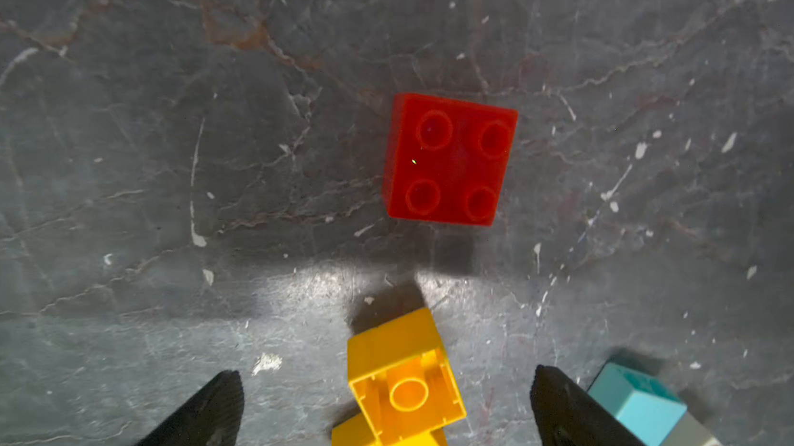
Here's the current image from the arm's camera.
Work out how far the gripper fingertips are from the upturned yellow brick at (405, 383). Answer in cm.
1.5 cm

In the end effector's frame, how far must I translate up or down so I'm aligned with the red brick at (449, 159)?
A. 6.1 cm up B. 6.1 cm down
A.

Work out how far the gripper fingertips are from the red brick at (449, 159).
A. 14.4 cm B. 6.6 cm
B.

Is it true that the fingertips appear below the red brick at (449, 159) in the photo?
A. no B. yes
B.

